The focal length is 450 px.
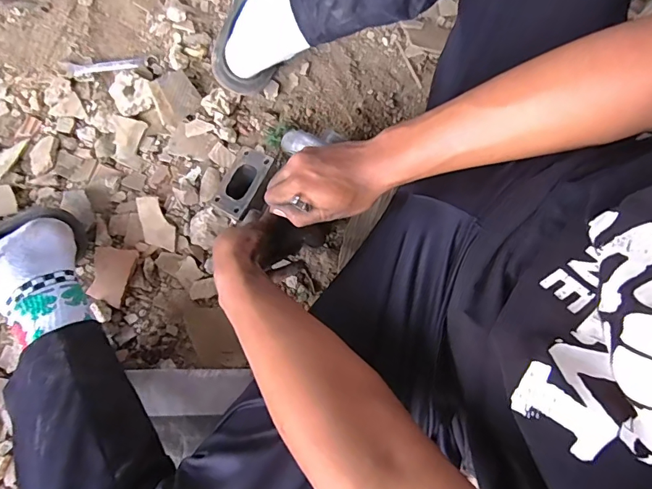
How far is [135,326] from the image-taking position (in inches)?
24.48

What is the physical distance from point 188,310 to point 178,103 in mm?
321

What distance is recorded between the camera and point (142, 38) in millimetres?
749

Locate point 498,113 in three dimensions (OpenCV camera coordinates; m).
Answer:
(0.142, -0.107, 0.370)

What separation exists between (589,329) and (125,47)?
78.4 cm

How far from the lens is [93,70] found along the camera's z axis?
0.73 metres

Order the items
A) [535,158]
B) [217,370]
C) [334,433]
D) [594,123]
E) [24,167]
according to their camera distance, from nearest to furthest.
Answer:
[334,433]
[594,123]
[535,158]
[217,370]
[24,167]

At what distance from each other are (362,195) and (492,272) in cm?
16.3

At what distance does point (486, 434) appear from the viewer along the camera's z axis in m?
0.32

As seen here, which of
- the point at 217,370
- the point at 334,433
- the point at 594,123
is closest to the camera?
the point at 334,433

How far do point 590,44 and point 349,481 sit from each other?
0.34m

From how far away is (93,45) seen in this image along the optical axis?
29.35 inches

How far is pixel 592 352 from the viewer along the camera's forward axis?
254mm

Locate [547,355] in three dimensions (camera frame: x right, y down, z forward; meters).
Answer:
(0.126, 0.063, 0.256)

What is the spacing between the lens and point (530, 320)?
27.9cm

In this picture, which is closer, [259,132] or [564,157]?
[564,157]

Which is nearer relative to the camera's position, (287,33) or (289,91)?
(287,33)

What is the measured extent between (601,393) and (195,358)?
0.50 metres

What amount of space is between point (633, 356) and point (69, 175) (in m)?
0.74

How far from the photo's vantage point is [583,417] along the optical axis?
0.717ft

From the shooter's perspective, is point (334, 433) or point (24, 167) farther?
point (24, 167)

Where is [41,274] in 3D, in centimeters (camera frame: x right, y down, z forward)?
(-33.4, 3.5, 52.8)

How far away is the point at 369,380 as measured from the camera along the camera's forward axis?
33.8 cm
